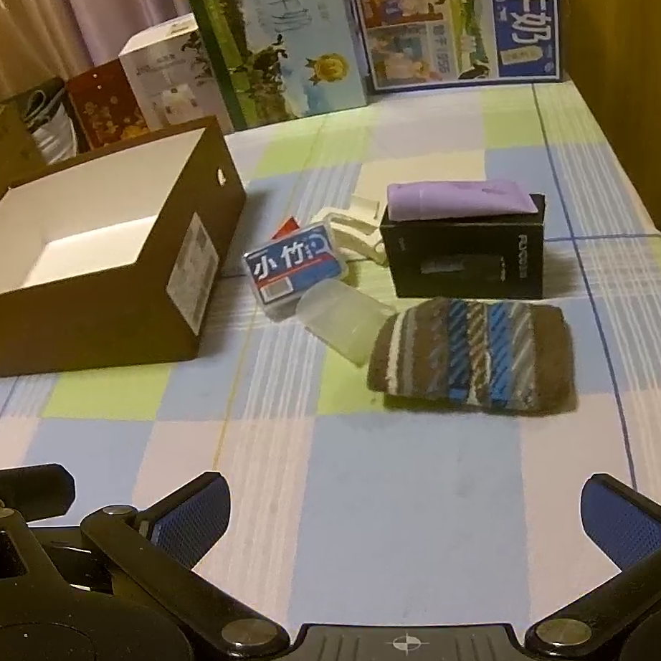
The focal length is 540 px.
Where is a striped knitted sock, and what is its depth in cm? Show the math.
Location: (472, 355)
Endpoints: (373, 348), (574, 362)
Size in pixels = √((574 - 373)² + (362 - 348)²) = 201 px
Actual size ≈ 14.7 cm
Distance = focal length × actual size / size in pixels = 540 × 14.7 / 201 = 39.5 cm
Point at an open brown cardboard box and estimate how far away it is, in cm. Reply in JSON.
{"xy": [121, 291], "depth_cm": 39.2}
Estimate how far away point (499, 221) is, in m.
0.395
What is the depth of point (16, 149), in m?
1.174
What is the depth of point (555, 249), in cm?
48.1
